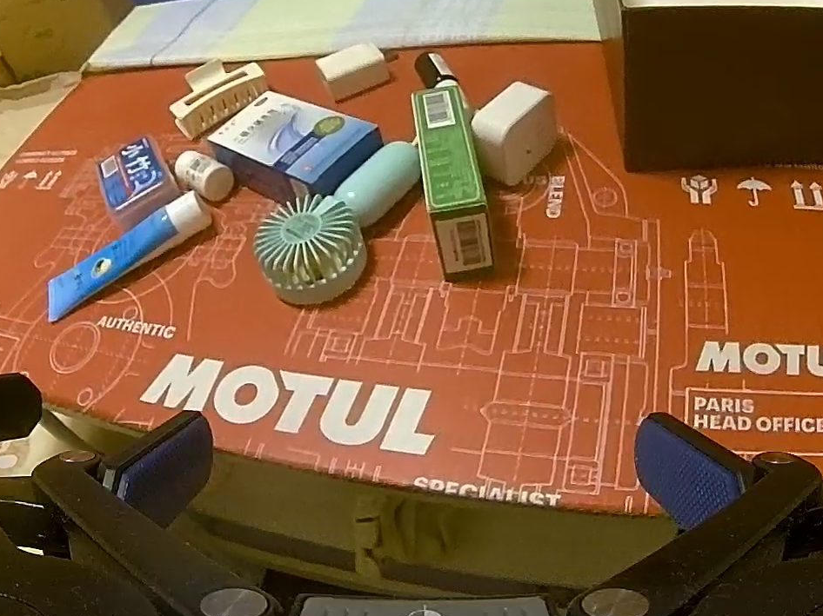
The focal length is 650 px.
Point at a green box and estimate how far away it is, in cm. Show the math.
Pixel: (457, 204)
Endpoints: (423, 187), (481, 176)
Apparent span = √((481 - 423)² + (187 - 176)²) = 59 px
Real span ≈ 3.1 cm
Distance from the camera = focal length · real span / apparent span = 650 · 3.1 / 59 = 34.2 cm
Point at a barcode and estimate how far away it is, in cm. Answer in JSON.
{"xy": [437, 106], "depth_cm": 39.0}
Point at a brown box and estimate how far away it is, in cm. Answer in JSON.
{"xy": [771, 23], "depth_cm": 30.0}
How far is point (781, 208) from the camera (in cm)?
35.5
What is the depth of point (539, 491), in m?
0.278
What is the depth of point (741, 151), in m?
0.372
